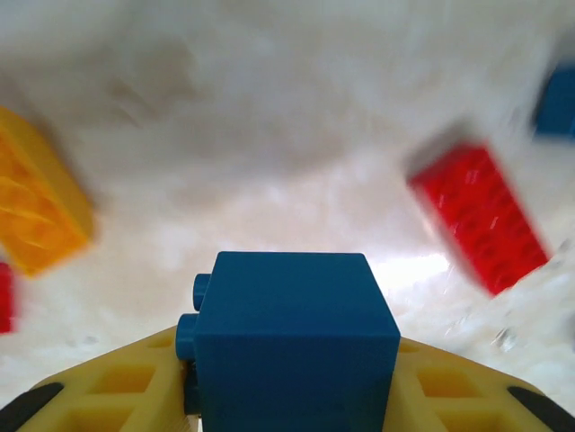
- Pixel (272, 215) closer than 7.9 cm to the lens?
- No.
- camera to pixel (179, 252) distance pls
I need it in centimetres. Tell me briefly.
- Approximately 16.7 cm.
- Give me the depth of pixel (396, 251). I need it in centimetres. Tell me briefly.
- Roughly 17.2 cm from the viewpoint.
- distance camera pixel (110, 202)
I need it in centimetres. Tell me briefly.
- Approximately 16.0 cm.
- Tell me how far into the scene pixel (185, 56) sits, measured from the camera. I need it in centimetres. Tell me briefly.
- Its depth is about 14.6 cm.
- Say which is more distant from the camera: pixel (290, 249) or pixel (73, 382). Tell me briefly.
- That's pixel (290, 249).
